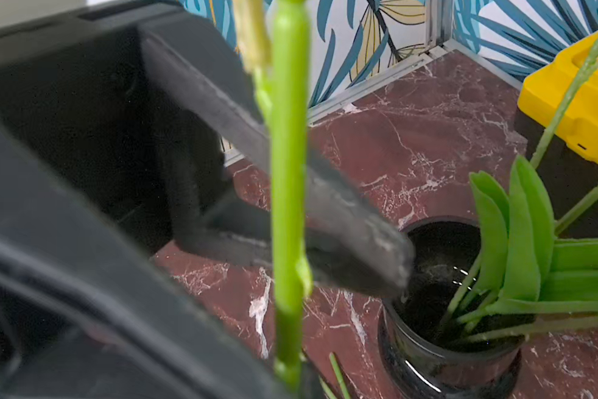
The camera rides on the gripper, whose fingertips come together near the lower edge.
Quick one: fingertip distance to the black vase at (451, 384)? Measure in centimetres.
23.7 cm.
